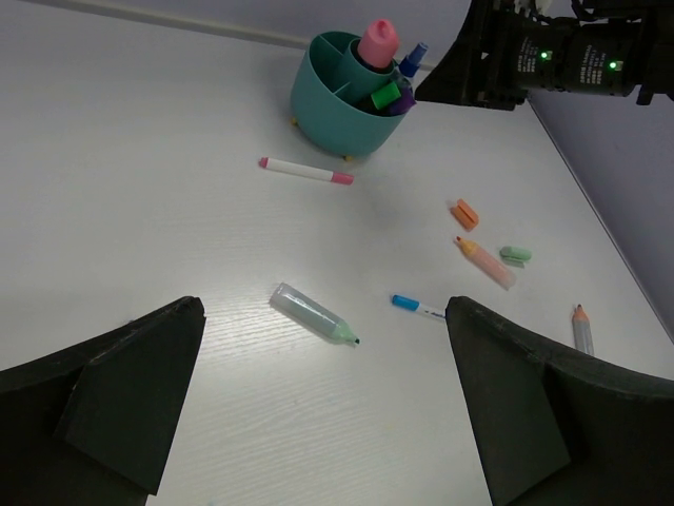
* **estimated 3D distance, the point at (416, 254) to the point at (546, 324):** 0.216 metres
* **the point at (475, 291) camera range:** 0.543 metres
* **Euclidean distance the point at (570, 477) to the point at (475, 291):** 0.490 metres
